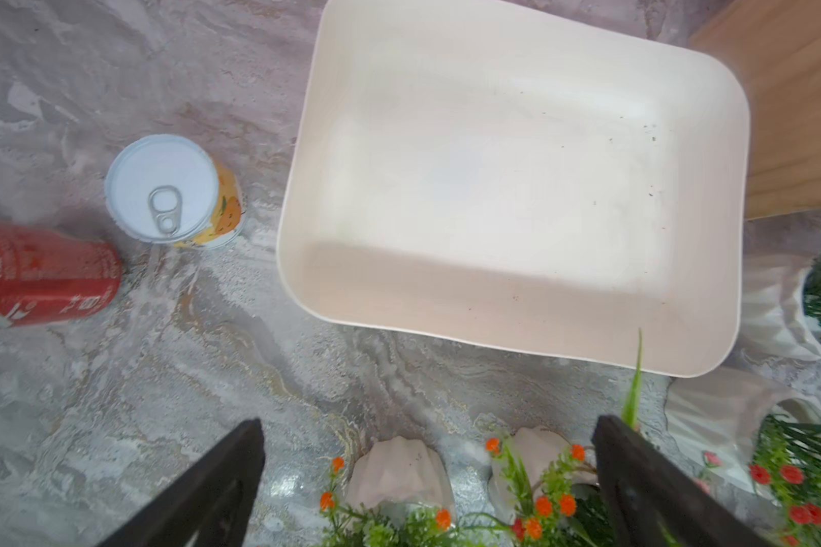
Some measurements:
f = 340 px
How far past the fingertips, in the pointing direction, is the red can @ (45, 267) (m)? No need to be exact.
0.13 meters

I need the distance between the fingertips and the white pot @ (774, 326). Measure in m. No need to be exact.
0.36 meters

how far is the red can @ (45, 267) off the gripper centerline, left or right (m)? No need to be exact.
Left 0.25 meters

